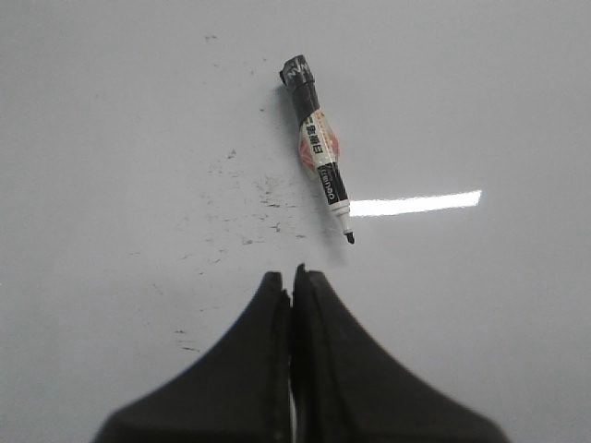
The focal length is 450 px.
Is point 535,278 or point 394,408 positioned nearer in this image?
point 394,408

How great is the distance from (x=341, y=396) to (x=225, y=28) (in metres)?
0.333

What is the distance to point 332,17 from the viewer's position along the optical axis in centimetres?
34.9

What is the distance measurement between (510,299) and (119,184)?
0.988 feet

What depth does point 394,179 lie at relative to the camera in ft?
1.117

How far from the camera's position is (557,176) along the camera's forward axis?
337mm

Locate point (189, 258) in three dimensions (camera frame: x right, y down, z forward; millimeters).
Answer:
(-80, 43, 338)

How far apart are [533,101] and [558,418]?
9.07 inches

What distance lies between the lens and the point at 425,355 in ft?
1.081

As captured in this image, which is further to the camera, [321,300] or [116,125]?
[116,125]

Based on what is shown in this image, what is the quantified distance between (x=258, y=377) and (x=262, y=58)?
0.312 meters

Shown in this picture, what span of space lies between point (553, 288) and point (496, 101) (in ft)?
0.469

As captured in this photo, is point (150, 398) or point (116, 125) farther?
point (116, 125)

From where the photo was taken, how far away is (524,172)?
0.338 m

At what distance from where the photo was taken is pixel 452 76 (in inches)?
13.55

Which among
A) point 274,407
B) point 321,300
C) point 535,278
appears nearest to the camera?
point 274,407

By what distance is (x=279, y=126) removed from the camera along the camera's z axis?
34.5 cm

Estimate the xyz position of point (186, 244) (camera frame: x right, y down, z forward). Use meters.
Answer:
(-0.082, 0.032, 0.339)

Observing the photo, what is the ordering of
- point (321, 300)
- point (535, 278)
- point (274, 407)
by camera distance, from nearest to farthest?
point (274, 407) → point (321, 300) → point (535, 278)

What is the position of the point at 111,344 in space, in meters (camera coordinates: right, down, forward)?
(-0.136, 0.105, 0.335)

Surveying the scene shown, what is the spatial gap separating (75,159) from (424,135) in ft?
0.868

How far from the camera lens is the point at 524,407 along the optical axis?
32.5 cm

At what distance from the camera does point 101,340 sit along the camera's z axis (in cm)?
33.5
